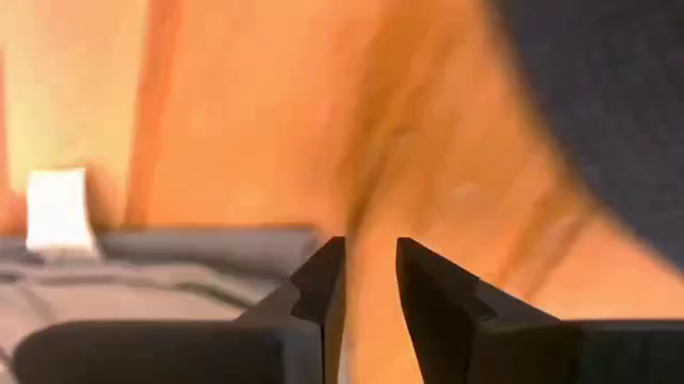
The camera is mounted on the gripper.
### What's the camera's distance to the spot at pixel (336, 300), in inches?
about 2.8 in

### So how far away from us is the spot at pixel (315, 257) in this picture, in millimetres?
about 86 mm

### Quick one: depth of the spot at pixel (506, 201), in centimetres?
about 11.2 cm

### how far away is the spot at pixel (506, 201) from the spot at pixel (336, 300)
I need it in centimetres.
about 7.0 cm

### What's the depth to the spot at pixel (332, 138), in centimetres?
about 11.1 cm

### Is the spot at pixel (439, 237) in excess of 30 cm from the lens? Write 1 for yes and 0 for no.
0

